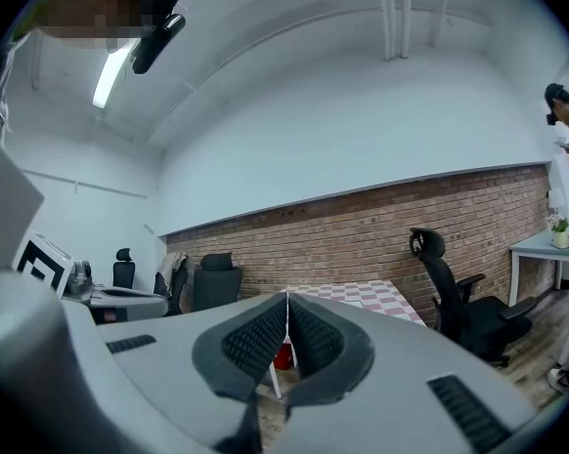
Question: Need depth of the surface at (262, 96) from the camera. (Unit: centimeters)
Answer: approximately 133.1 cm

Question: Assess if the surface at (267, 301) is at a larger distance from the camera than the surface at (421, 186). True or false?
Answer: false

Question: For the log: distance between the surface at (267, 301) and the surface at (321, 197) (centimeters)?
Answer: approximately 104.8 cm

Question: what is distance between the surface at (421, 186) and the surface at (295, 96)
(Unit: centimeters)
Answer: approximately 140.5 cm

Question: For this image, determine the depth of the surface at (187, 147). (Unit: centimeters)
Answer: approximately 190.2 cm

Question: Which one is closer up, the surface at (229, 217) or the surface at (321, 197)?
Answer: the surface at (321, 197)

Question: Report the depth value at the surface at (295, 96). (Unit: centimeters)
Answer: approximately 115.7 cm

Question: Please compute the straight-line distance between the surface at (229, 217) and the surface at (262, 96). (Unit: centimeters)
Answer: approximately 143.6 cm

